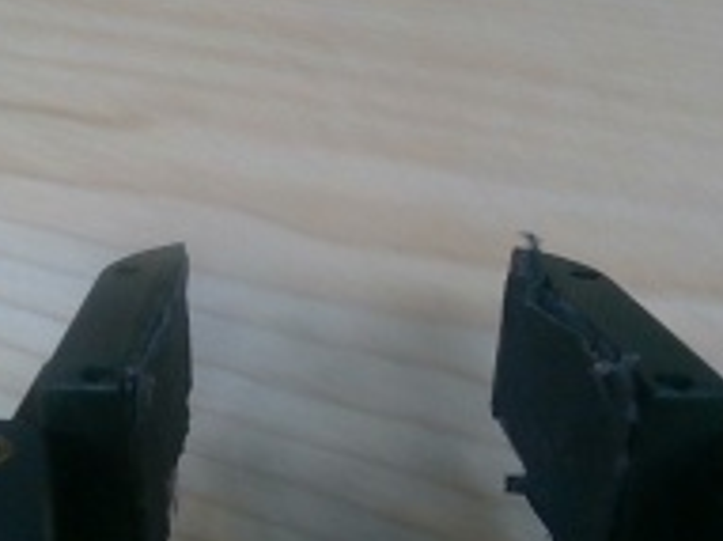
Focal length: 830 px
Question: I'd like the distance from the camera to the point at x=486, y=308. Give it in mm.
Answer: Roughly 134mm from the viewpoint.

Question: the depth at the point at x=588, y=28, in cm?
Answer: 17.1cm from the camera.

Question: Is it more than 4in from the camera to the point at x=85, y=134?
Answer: Yes

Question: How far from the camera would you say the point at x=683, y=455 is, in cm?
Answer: That's 7.5cm.

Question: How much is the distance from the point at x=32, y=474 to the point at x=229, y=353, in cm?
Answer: About 6.4cm, straight-line.

